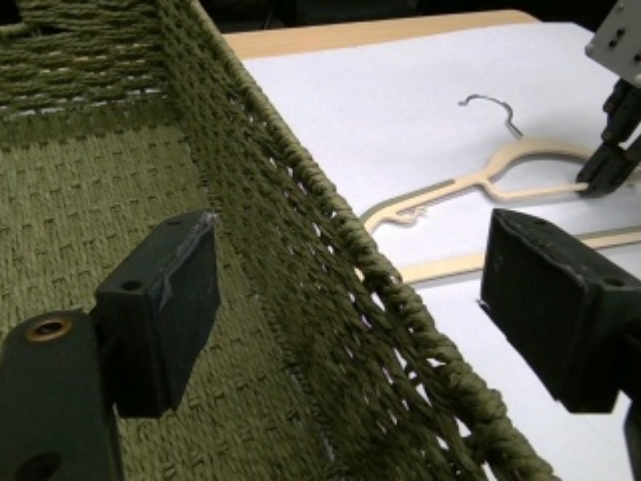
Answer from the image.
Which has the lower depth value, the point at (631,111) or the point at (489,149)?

the point at (631,111)

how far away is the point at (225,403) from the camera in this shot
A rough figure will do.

21 cm

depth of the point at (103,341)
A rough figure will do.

7 cm

